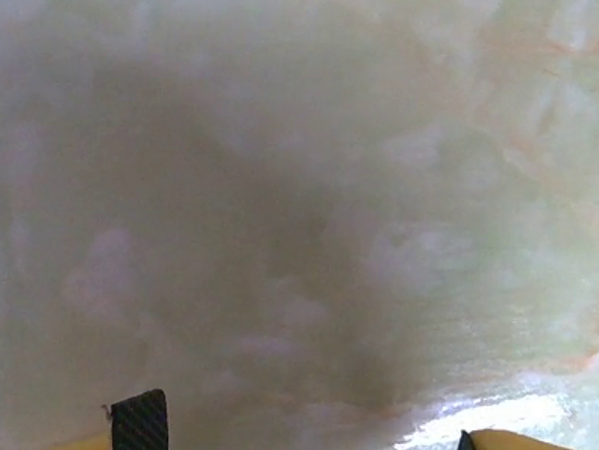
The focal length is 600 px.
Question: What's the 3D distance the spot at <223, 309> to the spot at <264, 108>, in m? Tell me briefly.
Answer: The real-world distance between the spot at <223, 309> and the spot at <264, 108> is approximately 0.034m.

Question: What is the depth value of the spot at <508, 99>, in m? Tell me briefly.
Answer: The spot at <508, 99> is at a depth of 0.105m.

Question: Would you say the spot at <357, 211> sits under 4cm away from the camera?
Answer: No.

